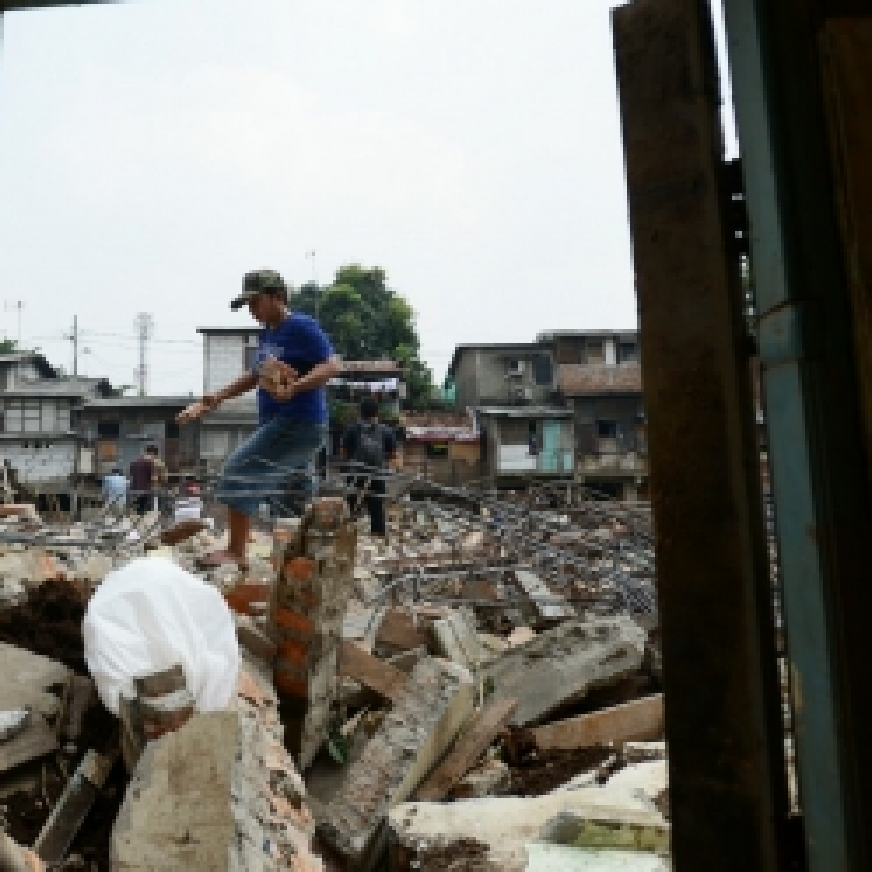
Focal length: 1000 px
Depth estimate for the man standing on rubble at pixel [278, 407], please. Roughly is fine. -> 4.3 m
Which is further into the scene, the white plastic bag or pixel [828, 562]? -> the white plastic bag
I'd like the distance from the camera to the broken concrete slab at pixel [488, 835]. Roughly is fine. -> 2.5 m
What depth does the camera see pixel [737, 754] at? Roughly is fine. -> 1.4 m
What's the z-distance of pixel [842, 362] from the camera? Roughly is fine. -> 1.3 m
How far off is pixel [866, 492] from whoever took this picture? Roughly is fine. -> 1.2 m
